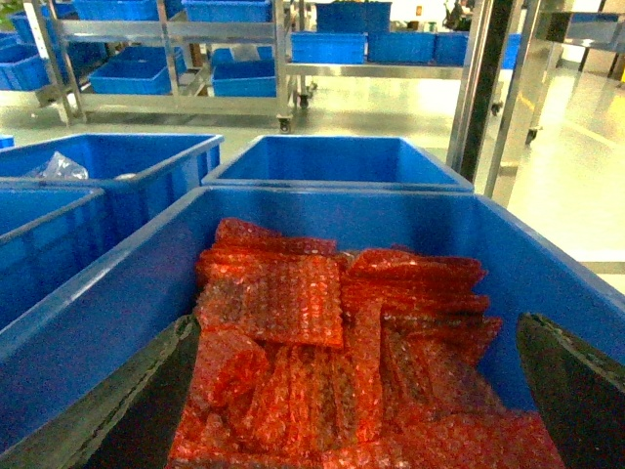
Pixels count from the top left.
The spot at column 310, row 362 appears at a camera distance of 30.6 centimetres.
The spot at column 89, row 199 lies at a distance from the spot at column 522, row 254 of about 45.1 centimetres.
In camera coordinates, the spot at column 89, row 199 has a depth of 43.8 centimetres.
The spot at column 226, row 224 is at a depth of 44.5 centimetres.
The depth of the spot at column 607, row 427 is 7.4 centimetres.
